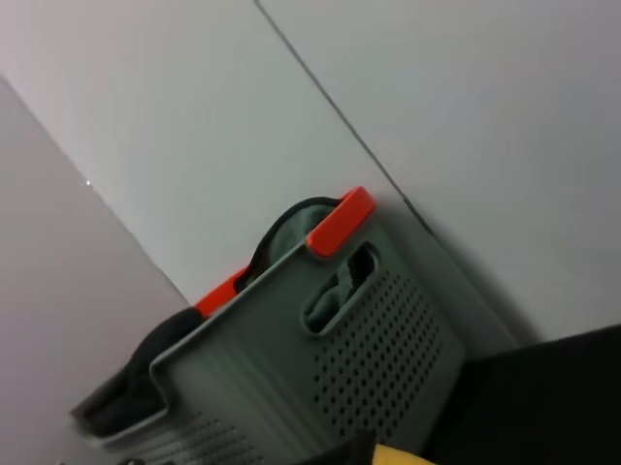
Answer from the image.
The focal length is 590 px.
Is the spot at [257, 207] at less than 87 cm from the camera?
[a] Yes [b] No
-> [a] Yes
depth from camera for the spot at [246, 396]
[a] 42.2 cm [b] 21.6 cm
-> [a] 42.2 cm
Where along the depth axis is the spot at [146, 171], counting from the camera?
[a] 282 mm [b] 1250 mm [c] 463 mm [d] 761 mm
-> [d] 761 mm
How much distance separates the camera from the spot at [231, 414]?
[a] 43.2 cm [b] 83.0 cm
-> [a] 43.2 cm
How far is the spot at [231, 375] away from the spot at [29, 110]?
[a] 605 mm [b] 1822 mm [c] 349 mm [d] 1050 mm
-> [a] 605 mm
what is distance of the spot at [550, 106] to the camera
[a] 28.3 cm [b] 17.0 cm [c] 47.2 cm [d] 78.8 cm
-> [c] 47.2 cm
